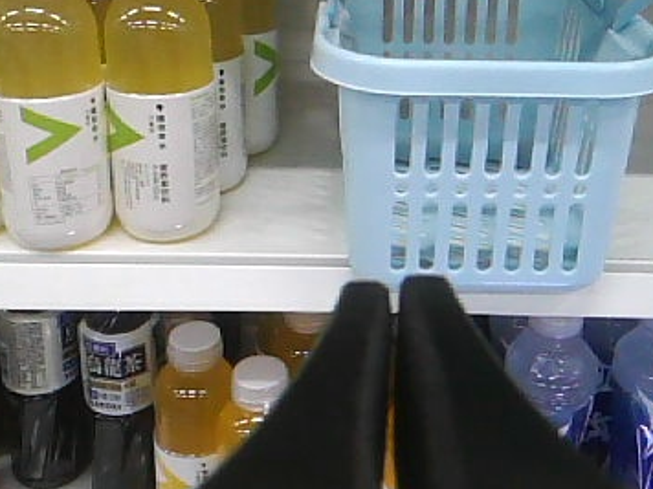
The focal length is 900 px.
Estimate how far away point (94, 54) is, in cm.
53.9
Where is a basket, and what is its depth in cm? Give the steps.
Pixel: (470, 189)
Opposite edges: (338, 116), (635, 124)
Size in pixels = √((635 - 338)² + (124 - 116)²) = 297 px
Actual size ≈ 16.1 cm
Depth = focal length × actual size / size in pixels = 900 × 16.1 / 297 = 48.8 cm
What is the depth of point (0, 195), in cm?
55.5
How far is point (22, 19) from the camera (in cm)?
51.4
